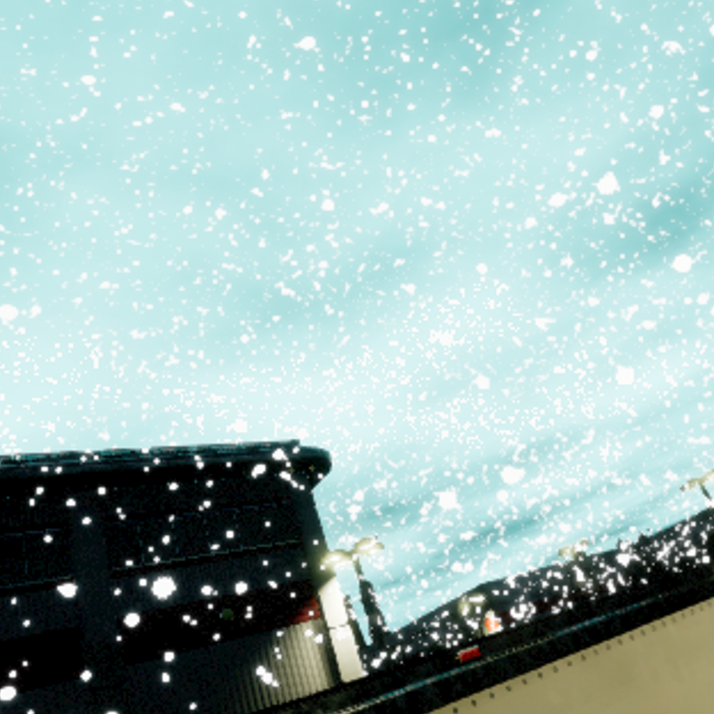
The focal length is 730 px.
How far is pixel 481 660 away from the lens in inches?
141

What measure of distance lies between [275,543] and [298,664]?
4.33m

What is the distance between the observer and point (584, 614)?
4.11 m

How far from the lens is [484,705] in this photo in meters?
3.40

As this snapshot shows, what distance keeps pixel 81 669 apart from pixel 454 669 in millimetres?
22131

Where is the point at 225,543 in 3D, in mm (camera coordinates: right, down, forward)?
(-4417, 6640, 27100)

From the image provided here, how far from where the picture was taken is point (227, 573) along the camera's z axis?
86.6 ft

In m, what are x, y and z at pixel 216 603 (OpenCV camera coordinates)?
(-4.47, 8.26, 25.64)

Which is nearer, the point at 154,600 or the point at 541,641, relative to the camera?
the point at 541,641

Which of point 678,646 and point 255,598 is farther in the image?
point 255,598

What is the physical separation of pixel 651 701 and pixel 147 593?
23.0 m

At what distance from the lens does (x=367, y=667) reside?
6889 cm

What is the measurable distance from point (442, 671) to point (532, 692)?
1.72 feet

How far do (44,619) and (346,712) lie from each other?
22.5 m

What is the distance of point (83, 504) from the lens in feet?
82.1

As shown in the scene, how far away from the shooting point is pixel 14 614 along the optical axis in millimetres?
22560

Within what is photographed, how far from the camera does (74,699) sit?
2211 cm

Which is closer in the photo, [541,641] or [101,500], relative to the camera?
[541,641]

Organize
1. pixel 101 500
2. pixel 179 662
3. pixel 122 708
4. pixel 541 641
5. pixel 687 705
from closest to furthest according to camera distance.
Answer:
pixel 541 641 < pixel 687 705 < pixel 122 708 < pixel 179 662 < pixel 101 500

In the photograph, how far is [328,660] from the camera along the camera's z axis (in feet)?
86.9

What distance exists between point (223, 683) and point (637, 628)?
22.7 metres

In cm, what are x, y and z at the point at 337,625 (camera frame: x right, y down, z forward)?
(-47, 978, 2716)

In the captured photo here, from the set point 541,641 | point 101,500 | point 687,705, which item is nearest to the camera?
point 541,641
